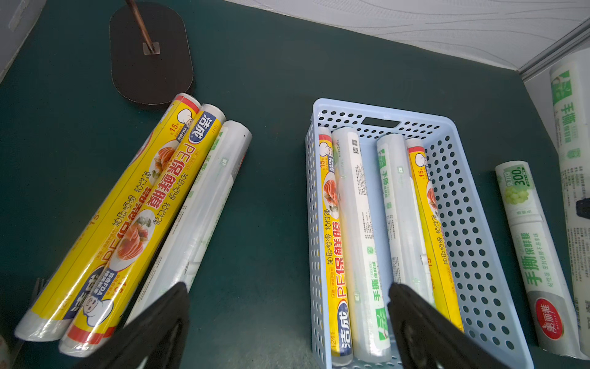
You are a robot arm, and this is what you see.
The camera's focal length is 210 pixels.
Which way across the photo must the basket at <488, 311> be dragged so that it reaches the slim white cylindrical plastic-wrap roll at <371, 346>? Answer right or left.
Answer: Left.
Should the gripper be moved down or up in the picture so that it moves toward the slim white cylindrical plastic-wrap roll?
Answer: Down.
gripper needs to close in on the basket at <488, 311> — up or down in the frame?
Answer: Down.
